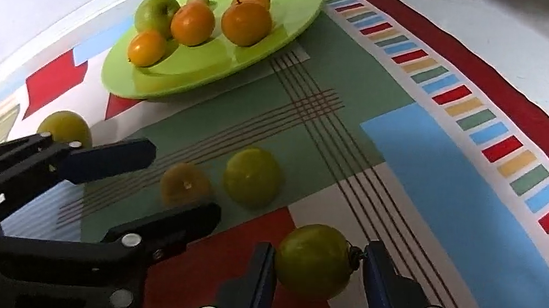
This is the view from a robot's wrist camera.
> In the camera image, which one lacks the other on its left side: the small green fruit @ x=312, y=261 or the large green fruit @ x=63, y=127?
the large green fruit
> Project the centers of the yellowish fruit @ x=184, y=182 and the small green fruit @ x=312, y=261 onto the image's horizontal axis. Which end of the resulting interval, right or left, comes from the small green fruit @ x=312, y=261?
right
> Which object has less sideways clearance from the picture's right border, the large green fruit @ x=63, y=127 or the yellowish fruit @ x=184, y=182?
the yellowish fruit
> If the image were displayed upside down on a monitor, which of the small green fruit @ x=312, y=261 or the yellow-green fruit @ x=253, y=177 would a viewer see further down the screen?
the yellow-green fruit
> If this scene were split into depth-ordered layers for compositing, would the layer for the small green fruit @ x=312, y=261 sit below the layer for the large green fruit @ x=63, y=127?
no
